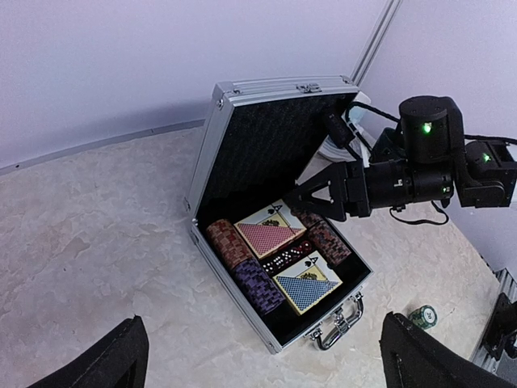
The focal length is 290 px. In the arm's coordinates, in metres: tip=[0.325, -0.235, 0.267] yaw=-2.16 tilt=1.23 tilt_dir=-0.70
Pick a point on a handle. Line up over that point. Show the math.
Handle: pixel (343, 323)
Where the gripper would land: (197, 387)
Error right in the image ≈ 0.193 m
Error up in the image ≈ 0.089 m
Image right, in the arm's axes = (cos(yaw), sin(yaw)) = (cos(-2.16), sin(-2.16)) = (-0.556, -0.831)
Image up, in the arm's axes = (-sin(yaw), cos(yaw)) = (0.831, -0.556)
Move = error right × image right + error up × image up = 0.193 × (-0.556, -0.831) + 0.089 × (0.831, -0.556) = (-0.033, -0.210) m
Target = tip + move = (0.325, -0.235) + (-0.033, -0.210) = (0.292, -0.445) m
Distance to move = √((-0.033)² + (-0.210)²) = 0.213 m
Lined up before the move (within 0.02 m)? 0.213 ≥ 0.02, so no
